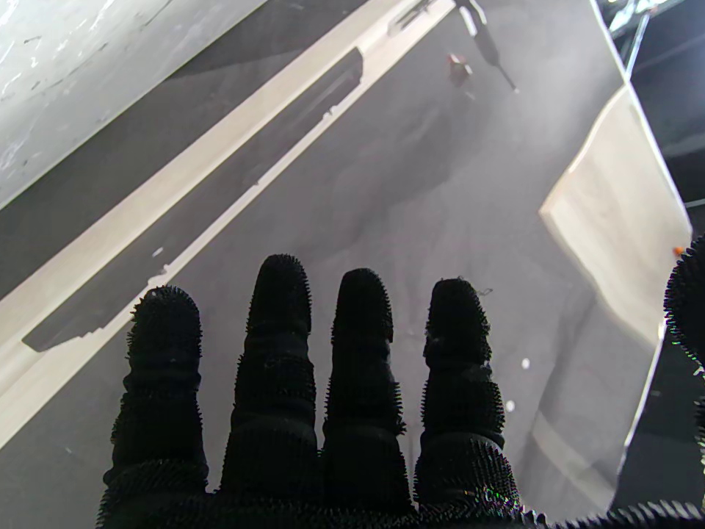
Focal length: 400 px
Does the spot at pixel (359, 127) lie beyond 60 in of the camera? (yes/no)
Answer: No.
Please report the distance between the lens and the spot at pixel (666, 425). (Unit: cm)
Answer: 136.2 cm.
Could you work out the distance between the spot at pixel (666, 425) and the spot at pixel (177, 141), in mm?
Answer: 1712 mm.
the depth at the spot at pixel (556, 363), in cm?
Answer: 83.5 cm.
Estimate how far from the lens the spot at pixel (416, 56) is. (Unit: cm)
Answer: 70.1 cm.
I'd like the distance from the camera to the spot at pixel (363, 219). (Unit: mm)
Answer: 624 mm.
